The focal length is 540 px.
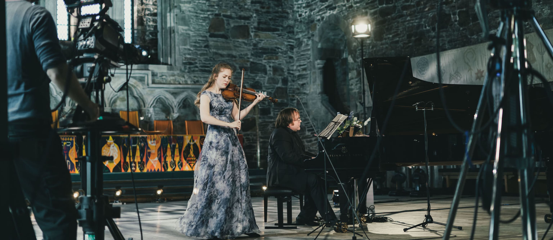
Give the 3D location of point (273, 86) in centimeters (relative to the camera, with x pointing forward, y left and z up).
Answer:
(1283, 6, 80)

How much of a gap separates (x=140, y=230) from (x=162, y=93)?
975 cm

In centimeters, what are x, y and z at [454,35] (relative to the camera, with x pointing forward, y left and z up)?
(962, -319, 152)

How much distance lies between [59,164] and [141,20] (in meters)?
10.4

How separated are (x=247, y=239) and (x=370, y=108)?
22.9 feet

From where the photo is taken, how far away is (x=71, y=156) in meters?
9.22

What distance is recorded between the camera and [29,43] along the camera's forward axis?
2080 millimetres

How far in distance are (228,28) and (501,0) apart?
11.0 metres

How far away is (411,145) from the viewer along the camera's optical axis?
4.77 meters

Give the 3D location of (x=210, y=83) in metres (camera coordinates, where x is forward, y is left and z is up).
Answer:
(4.41, 0.55, 0.30)

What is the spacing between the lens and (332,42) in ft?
40.6

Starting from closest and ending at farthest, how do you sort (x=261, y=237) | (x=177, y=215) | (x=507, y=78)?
(x=507, y=78), (x=261, y=237), (x=177, y=215)

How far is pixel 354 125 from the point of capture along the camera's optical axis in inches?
240

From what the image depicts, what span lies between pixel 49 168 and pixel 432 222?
144 inches

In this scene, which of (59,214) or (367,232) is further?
(367,232)

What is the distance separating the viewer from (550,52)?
2012mm

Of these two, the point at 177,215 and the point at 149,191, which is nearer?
the point at 177,215

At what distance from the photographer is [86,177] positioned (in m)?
2.17

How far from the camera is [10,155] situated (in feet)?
5.09

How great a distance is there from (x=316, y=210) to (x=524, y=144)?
3551 mm

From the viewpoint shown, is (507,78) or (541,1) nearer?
(507,78)

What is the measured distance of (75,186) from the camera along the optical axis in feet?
27.7

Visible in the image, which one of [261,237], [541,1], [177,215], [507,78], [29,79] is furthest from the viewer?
[541,1]
